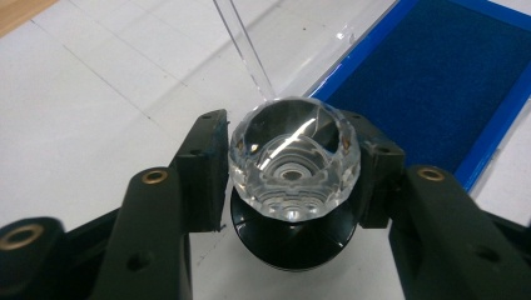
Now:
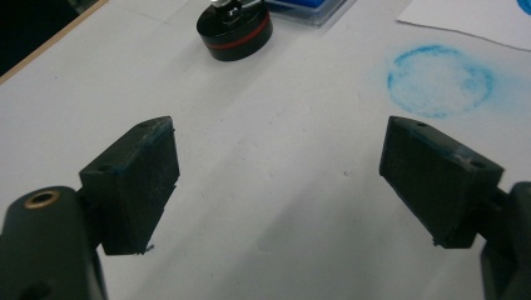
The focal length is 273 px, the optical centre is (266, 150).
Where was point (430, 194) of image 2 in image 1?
on the gripper
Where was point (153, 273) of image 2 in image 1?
out of view
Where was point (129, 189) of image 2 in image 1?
on the gripper
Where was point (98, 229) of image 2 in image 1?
on the gripper
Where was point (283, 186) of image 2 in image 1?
out of view
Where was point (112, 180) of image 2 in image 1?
on the gripper
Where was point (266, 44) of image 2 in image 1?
[341, 246]
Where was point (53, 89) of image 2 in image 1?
out of view
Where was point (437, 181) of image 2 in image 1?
on the gripper
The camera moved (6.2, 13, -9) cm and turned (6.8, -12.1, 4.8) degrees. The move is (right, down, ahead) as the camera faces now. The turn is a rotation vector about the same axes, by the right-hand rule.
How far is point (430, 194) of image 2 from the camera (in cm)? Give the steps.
Same point in image 1: it moves with the camera, so can't triangulate
Depth by eye ≈ 8.0 cm
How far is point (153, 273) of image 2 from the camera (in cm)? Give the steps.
Same point in image 1: out of view, so can't triangulate
Depth by eye ≈ 13.0 cm
